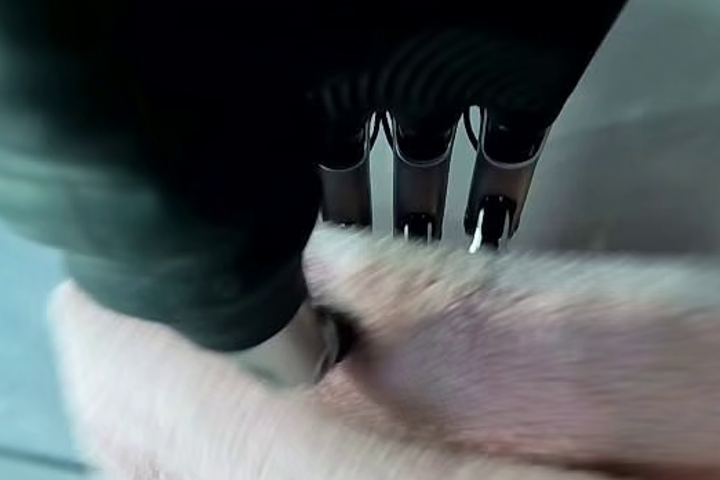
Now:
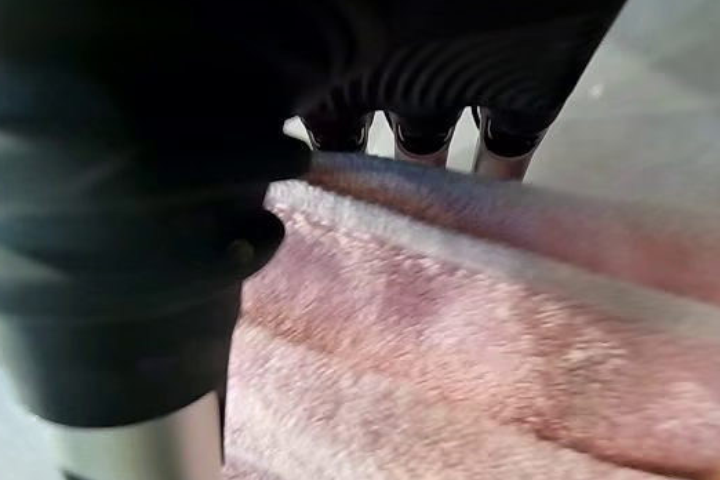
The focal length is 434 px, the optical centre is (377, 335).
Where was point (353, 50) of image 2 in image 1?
on the gripper
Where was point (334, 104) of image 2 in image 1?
on the gripper
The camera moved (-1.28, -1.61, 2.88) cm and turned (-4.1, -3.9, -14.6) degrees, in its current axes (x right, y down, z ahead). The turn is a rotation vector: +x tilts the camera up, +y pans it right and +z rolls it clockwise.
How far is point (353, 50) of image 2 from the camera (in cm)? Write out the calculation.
Same point in image 1: it moves with the camera, so can't triangulate
Depth ≈ 6.3 cm
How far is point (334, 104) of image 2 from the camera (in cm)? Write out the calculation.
Same point in image 1: it moves with the camera, so can't triangulate
Depth ≈ 8.0 cm
